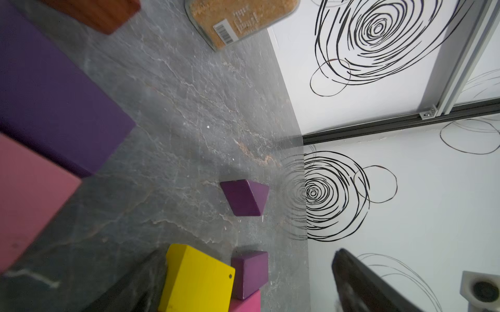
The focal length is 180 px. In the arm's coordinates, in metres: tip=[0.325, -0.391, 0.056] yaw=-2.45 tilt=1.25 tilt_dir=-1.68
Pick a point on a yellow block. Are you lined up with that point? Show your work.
Yellow block: pixel (198, 283)
Going straight down, the gripper lands at: (199, 250)
Offset right in the image ≈ 0.000 m
Offset up in the image ≈ -0.017 m
Image right, in the arm's axes = (cos(yaw), sin(yaw)) = (cos(-2.45), sin(-2.45)) = (-0.770, -0.638)
Image up, in the arm's axes = (-sin(yaw), cos(yaw)) = (0.638, -0.770)
Move = offset right × image right + offset up × image up = 0.000 × (-0.770, -0.638) + (-0.017) × (0.638, -0.770) = (-0.011, 0.013) m
New position = tip + move = (0.325, -0.391) + (-0.011, 0.013) = (0.314, -0.378) m
Length of the move = √((-0.011)² + 0.013²) = 0.017 m
Lined up (within 0.02 m)? 0.017 < 0.02, so yes
